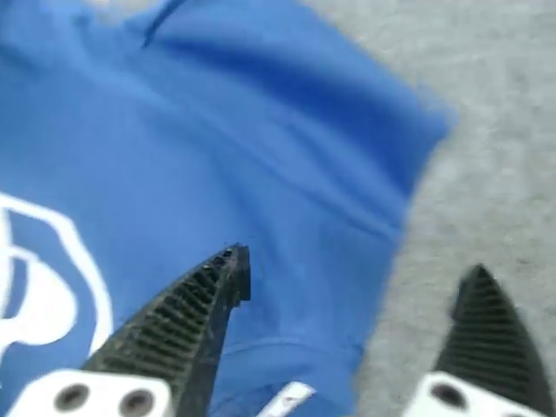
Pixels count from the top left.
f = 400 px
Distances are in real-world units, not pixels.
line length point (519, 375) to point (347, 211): 9.9 centimeters
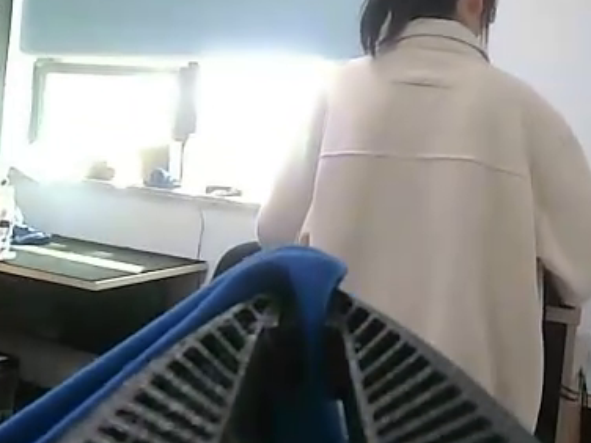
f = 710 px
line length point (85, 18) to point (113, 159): 52.1 centimeters
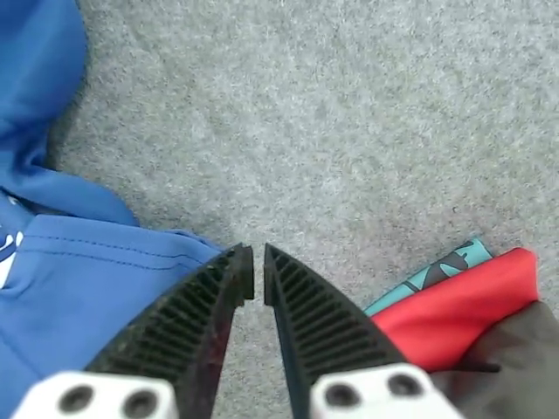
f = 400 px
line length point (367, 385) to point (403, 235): 17.1 centimeters
